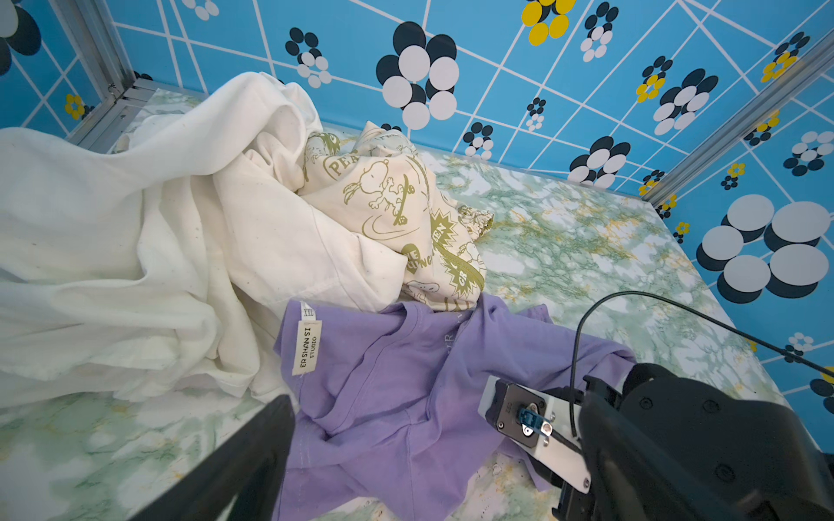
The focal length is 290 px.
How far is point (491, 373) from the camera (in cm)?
30.1
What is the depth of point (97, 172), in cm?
15.1
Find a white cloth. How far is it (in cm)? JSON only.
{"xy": [128, 241], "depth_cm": 18.7}
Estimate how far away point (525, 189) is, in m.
0.64
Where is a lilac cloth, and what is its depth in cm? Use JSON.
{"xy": [392, 438], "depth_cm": 26.0}
